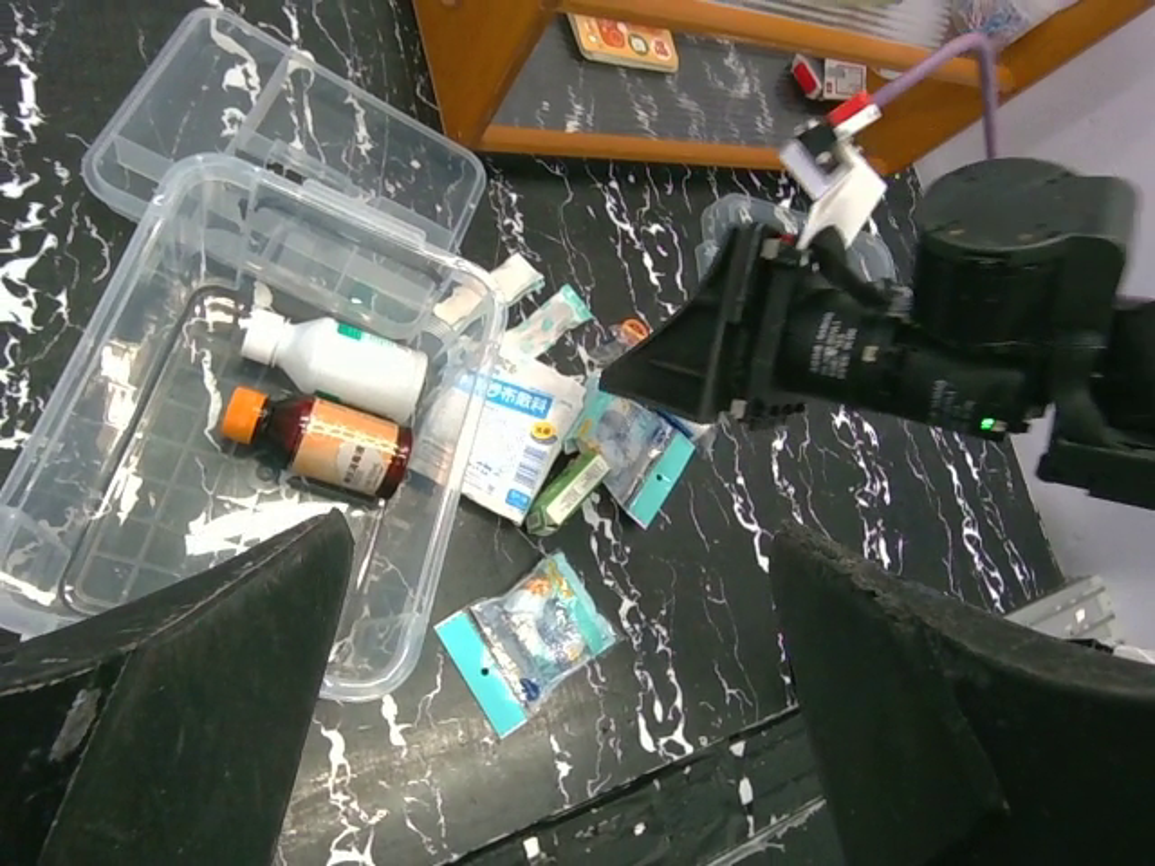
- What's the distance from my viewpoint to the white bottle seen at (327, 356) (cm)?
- That's 39.4 cm.
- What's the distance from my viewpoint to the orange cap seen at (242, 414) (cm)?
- That's 37.2 cm.
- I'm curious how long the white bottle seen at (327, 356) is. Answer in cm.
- That's around 10.0 cm.
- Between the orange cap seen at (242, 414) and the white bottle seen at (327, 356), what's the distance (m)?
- roughly 0.055 m
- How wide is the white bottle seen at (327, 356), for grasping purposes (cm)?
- 4.1 cm wide.
